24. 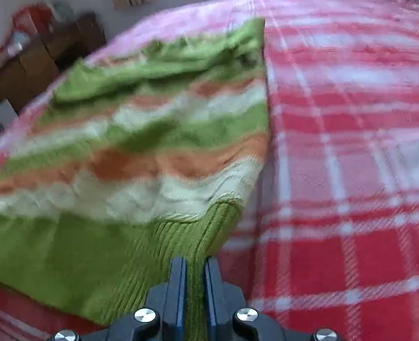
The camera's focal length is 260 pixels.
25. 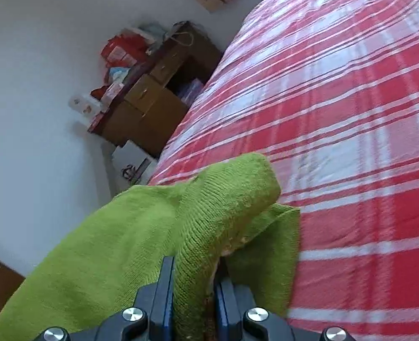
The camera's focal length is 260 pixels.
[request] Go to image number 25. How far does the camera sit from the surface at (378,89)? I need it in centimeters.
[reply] About 17.9 cm.
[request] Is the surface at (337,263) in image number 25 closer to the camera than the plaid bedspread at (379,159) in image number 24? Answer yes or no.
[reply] Yes.
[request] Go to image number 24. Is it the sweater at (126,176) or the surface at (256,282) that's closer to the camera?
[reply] The surface at (256,282).
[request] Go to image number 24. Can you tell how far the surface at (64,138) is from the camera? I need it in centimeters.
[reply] About 29.4 cm.
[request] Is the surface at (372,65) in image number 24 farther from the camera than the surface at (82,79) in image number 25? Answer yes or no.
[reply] No.
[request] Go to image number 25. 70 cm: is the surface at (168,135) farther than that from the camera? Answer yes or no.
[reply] Yes.
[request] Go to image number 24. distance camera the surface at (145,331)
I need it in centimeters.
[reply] About 6.6 cm.
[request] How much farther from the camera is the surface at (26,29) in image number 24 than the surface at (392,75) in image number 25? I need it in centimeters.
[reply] 142.5 cm.
